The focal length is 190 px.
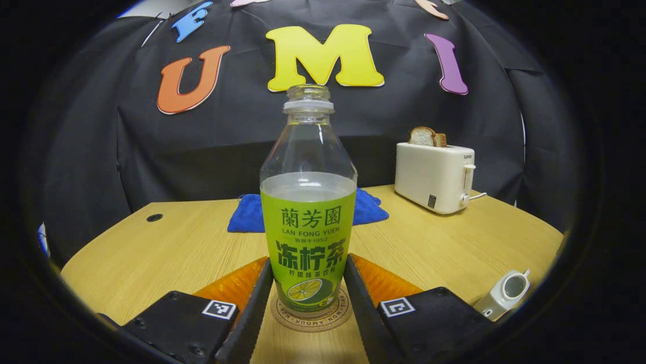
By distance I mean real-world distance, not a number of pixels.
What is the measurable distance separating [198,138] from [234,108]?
14.8cm

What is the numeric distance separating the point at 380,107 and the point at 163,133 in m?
0.678

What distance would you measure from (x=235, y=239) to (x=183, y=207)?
27.8 centimetres

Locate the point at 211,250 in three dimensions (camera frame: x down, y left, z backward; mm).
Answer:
(128, 176, -236)

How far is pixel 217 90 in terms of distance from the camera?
1.339 ft

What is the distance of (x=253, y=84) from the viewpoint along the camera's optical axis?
42.3cm

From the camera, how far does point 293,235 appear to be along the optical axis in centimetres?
9.2

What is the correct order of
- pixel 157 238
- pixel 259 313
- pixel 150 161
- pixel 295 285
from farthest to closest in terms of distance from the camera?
1. pixel 150 161
2. pixel 157 238
3. pixel 295 285
4. pixel 259 313

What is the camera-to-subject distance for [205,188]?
0.472 meters

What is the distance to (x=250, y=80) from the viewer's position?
0.419 metres

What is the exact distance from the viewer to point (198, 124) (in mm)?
418

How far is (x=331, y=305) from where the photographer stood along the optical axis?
0.123m

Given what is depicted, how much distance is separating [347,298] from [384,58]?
66.0 cm

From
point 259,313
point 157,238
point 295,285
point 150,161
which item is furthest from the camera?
point 150,161

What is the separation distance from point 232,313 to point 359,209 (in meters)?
0.335

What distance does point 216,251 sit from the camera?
0.776 ft

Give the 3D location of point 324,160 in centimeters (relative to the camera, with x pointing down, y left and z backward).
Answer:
(-1.3, -0.1, -9.4)

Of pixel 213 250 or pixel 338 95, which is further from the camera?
pixel 338 95

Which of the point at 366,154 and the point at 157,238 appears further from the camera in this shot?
the point at 366,154

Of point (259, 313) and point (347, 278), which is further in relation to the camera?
point (347, 278)

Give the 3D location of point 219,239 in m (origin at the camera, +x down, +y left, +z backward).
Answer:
(0.118, 0.181, -0.272)

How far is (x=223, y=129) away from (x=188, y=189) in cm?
24.6

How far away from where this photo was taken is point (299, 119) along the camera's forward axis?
0.316ft
